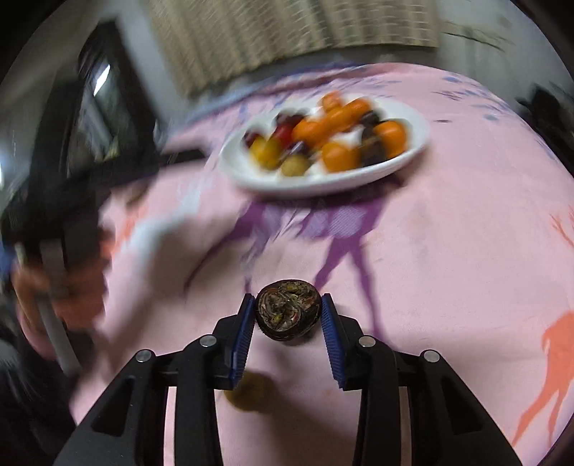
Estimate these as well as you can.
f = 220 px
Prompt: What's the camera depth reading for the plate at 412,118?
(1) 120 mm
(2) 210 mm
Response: 2

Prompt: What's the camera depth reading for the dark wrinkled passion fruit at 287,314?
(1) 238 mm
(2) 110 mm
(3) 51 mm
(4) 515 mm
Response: 2

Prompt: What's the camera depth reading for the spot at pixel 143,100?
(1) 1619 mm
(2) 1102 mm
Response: 2

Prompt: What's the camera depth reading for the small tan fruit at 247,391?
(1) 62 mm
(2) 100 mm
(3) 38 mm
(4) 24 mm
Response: 2

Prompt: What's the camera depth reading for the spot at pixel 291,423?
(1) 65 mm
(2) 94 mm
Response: 2

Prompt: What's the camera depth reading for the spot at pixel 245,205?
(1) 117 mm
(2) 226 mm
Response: 2

